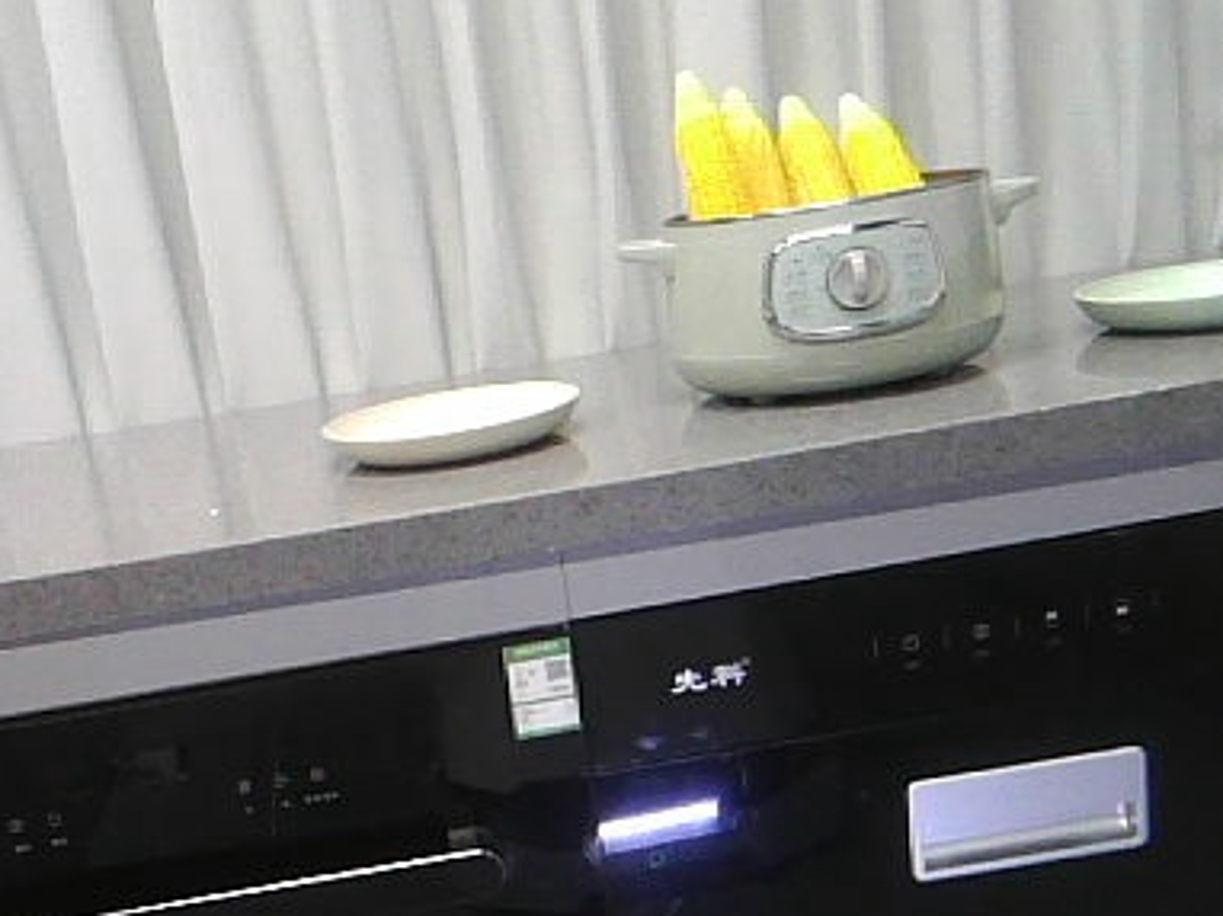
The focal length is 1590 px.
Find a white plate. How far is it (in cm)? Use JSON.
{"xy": [385, 443], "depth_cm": 115.8}
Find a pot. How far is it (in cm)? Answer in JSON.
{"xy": [856, 293], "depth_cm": 107.2}
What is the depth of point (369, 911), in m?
1.07
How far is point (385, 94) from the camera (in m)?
1.53
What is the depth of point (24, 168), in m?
1.55
